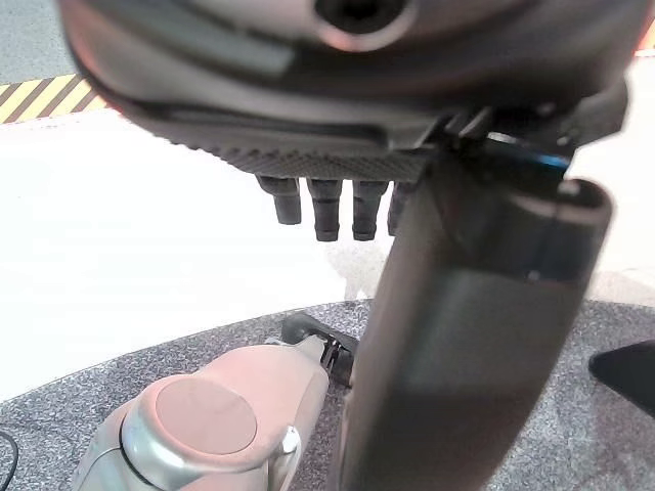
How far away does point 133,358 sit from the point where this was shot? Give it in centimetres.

~48 cm

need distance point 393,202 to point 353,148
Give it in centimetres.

~10 cm

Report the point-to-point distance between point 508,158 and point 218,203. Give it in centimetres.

~54 cm

